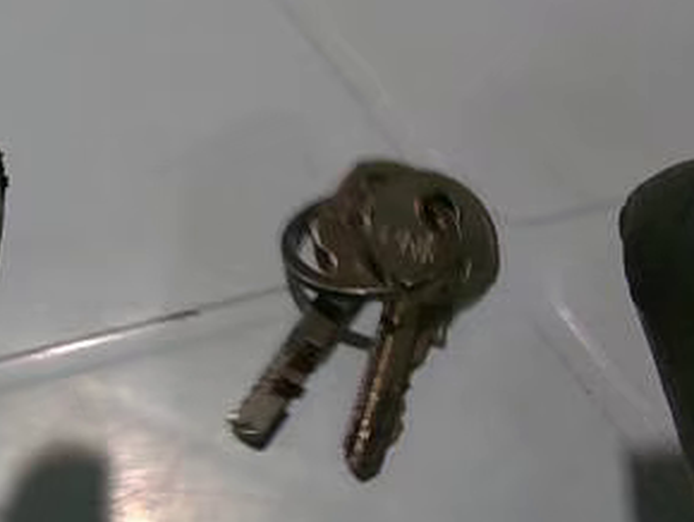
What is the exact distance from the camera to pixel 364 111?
0.17m

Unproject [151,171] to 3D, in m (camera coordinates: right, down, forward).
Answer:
(-0.032, -0.015, 0.156)

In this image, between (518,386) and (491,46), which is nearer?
(518,386)

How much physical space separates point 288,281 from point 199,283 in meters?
0.01

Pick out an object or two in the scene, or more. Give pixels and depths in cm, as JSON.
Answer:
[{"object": "brass keys", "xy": [379, 271], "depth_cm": 14.8}]

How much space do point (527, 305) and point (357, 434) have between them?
0.03 m

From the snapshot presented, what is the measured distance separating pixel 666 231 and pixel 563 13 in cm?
10.0

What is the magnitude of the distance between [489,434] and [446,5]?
86 millimetres

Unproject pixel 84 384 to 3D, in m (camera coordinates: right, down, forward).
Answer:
(-0.037, 0.017, 0.134)

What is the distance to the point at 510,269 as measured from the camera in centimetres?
15.1

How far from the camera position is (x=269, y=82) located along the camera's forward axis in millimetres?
169

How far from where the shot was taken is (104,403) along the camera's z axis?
133 millimetres

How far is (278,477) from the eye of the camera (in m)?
0.13

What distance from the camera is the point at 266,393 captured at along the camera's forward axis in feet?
0.45

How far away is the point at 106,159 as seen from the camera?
0.16 m

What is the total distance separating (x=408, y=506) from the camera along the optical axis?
0.423 feet

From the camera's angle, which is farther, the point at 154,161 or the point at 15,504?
the point at 154,161

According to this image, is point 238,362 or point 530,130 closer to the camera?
point 238,362
